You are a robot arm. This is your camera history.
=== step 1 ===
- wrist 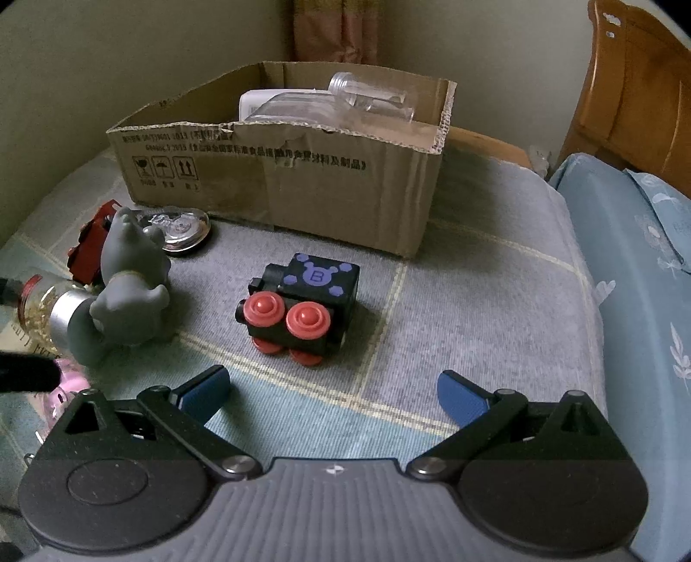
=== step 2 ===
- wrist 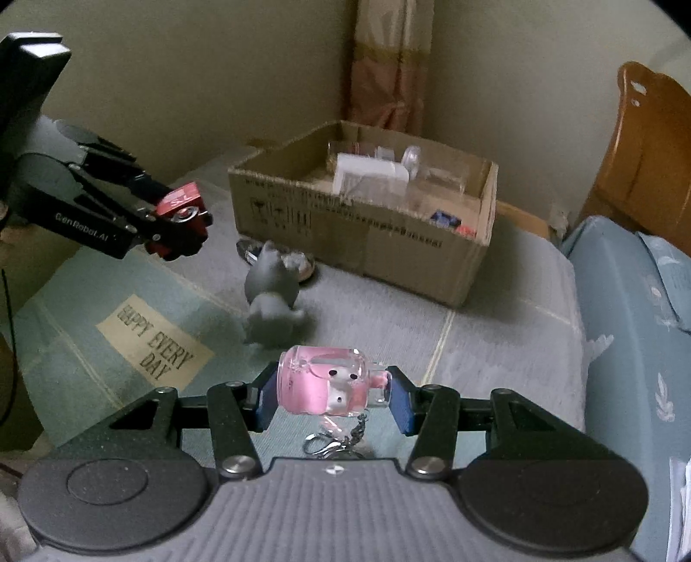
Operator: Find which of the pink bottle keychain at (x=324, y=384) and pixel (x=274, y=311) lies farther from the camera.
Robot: pixel (x=274, y=311)
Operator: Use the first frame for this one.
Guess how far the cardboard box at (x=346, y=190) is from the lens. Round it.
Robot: approx. 0.17 m
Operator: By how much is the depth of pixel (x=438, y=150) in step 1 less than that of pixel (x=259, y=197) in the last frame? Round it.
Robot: 0.15 m
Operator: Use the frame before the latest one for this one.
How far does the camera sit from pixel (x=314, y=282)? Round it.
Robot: approx. 0.15 m
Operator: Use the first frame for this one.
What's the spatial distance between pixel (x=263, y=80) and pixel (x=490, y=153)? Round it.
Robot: approx. 0.30 m
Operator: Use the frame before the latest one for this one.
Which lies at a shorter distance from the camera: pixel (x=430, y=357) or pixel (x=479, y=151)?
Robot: pixel (x=430, y=357)
